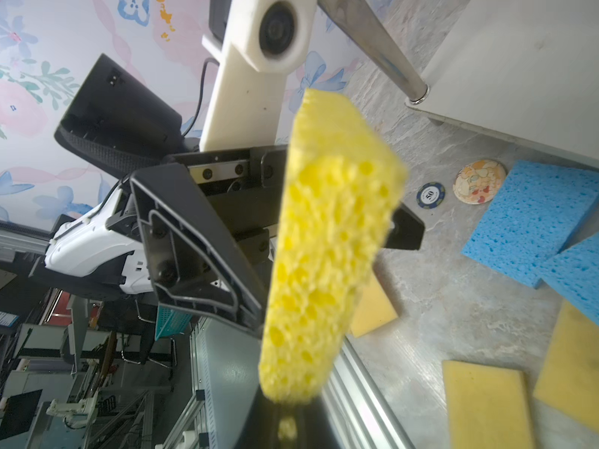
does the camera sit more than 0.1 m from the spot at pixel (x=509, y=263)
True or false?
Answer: true
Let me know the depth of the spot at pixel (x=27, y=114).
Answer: The depth is 0.46 m.
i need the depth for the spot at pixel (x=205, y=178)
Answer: I'd estimate 0.14 m.
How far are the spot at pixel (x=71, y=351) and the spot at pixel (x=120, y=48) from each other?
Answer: Roughly 0.67 m in a straight line.
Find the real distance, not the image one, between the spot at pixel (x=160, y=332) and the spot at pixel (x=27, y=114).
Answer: Somewhere around 0.84 m.
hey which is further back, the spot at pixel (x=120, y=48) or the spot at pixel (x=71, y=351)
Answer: The spot at pixel (x=71, y=351) is further away.
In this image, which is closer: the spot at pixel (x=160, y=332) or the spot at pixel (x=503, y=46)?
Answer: Should be the spot at pixel (x=503, y=46).
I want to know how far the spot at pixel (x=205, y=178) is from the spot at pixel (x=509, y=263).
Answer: Somewhere around 0.32 m.
